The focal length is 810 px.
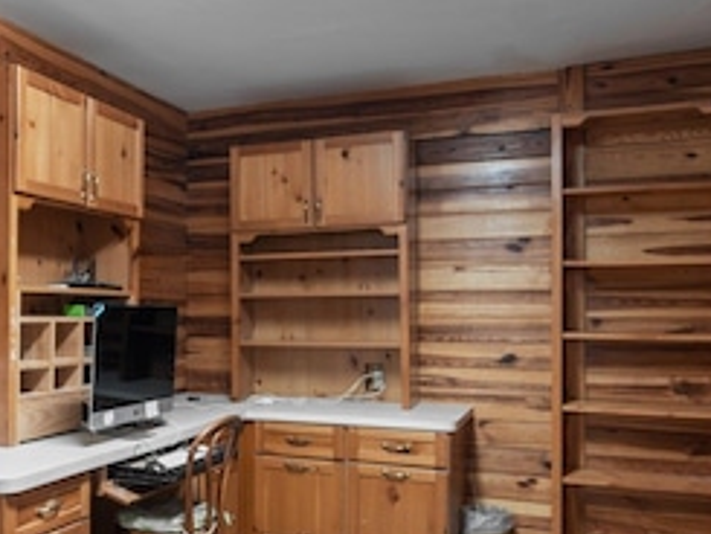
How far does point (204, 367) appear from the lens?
4878 millimetres

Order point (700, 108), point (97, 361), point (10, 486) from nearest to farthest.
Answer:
point (10, 486), point (97, 361), point (700, 108)

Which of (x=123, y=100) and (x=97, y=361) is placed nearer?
(x=97, y=361)

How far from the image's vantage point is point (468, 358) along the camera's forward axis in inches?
180

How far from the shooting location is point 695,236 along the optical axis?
4390 millimetres

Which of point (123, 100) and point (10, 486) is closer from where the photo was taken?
point (10, 486)

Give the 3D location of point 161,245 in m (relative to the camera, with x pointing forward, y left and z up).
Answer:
(4.64, 1.16, 0.12)

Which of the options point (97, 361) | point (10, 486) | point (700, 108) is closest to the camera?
point (10, 486)

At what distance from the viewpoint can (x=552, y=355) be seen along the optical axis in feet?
13.5

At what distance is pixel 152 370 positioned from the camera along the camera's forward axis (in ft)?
11.6

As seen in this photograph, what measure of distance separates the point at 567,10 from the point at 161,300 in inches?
98.8

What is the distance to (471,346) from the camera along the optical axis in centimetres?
458

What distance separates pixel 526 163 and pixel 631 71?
628 millimetres

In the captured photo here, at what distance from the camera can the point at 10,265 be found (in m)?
2.78

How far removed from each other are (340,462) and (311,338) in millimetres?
889

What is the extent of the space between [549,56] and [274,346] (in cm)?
206

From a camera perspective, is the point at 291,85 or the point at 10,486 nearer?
the point at 10,486

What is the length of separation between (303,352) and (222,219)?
3.11 ft

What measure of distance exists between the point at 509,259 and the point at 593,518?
1.37 meters

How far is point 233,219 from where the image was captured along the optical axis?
4488mm

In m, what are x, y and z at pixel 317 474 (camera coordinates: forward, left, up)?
(4.02, 0.22, -1.03)

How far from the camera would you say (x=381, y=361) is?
4629mm

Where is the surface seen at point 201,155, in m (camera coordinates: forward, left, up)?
(4.98, 0.98, 0.68)
